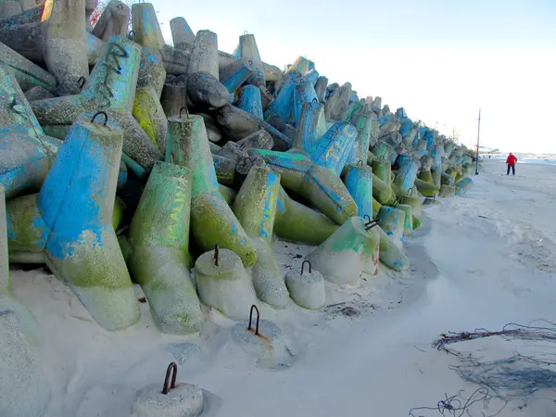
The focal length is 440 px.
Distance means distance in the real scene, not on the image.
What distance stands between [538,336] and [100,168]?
2271 millimetres

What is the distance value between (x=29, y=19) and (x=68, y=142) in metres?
2.92

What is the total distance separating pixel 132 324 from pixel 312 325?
3.05 ft

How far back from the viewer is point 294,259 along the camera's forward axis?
10.1 feet

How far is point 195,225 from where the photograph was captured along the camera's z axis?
2492 mm

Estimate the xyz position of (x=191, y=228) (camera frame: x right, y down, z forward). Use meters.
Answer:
(-0.49, 0.11, 2.50)

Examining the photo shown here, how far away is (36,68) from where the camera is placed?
133 inches

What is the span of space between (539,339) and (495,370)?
533 millimetres

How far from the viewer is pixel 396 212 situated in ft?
12.7

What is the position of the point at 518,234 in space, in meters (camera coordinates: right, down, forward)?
(2.56, 0.28, 4.68)

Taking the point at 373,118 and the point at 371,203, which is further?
the point at 373,118

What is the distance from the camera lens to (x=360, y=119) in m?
5.14

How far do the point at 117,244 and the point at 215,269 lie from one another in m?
0.48

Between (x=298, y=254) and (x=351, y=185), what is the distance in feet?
3.54

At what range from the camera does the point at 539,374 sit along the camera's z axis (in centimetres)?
169

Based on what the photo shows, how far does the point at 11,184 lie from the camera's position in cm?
203

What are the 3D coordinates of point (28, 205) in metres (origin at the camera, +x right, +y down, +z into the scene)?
(-1.14, -0.01, 2.00)

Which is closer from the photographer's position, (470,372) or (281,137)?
(470,372)

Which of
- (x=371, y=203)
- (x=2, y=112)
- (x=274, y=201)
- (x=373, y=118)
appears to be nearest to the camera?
(x=2, y=112)

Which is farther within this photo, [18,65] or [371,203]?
[371,203]

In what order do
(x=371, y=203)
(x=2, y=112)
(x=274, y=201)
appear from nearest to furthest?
(x=2, y=112), (x=274, y=201), (x=371, y=203)

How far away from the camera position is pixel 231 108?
4.17 metres

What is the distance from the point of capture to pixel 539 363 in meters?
1.83
